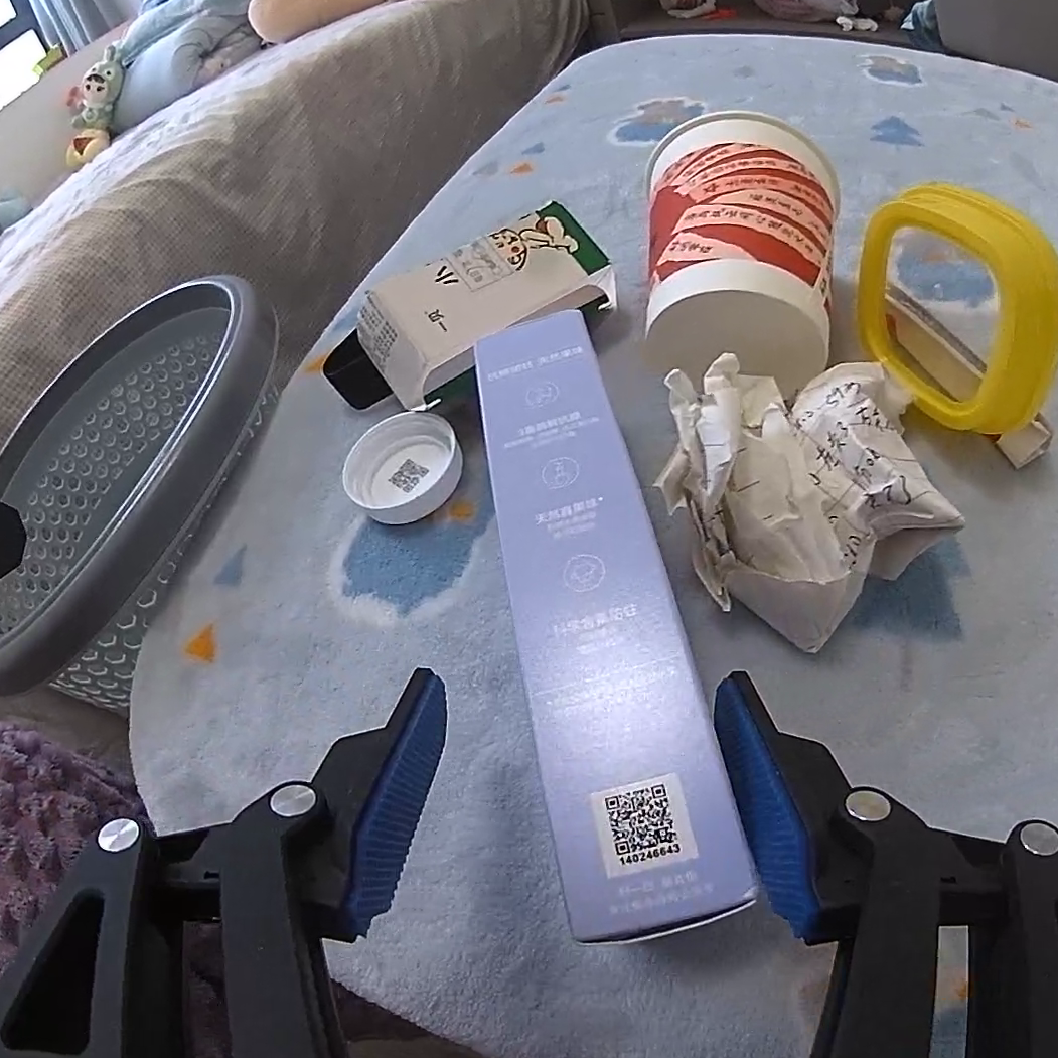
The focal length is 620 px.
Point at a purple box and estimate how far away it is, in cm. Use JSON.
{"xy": [649, 842], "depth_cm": 9.0}
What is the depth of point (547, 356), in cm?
15.5
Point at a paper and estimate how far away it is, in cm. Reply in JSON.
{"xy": [811, 501], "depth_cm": 12.5}
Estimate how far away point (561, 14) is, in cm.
106.2
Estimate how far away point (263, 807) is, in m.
0.07
